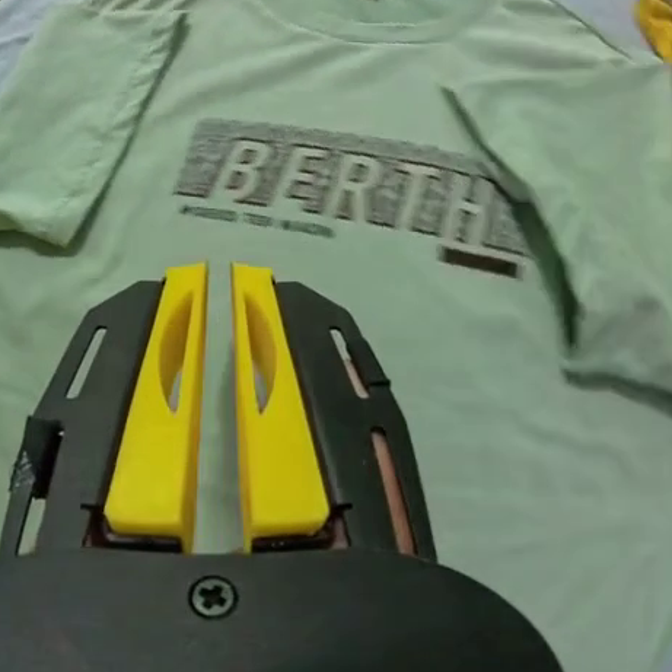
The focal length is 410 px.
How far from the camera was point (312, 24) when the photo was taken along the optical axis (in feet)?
0.971

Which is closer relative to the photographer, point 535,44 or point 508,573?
point 508,573

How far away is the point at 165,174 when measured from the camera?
26.5cm

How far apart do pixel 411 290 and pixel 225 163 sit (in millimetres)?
159

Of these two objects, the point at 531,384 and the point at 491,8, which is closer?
the point at 531,384

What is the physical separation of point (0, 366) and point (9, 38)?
0.402 meters

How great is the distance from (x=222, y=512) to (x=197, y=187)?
222 millimetres

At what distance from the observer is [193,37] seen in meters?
0.287

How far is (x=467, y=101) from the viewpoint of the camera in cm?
29.1

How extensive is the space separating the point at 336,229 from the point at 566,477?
9.05 inches

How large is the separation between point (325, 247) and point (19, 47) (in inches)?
16.75

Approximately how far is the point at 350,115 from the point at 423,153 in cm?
6.2

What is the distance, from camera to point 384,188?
0.274 m

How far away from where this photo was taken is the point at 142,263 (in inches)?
9.95

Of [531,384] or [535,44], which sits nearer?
[531,384]

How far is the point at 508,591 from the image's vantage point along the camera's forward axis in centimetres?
24.0

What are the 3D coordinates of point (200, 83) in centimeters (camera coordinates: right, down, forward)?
(-10.3, -20.8, 27.9)

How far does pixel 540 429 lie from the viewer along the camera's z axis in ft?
0.845

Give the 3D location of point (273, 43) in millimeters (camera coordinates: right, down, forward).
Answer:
(-41, -250, 289)

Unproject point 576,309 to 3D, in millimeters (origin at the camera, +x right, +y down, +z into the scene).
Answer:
(172, -14, 270)

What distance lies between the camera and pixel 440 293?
265 millimetres
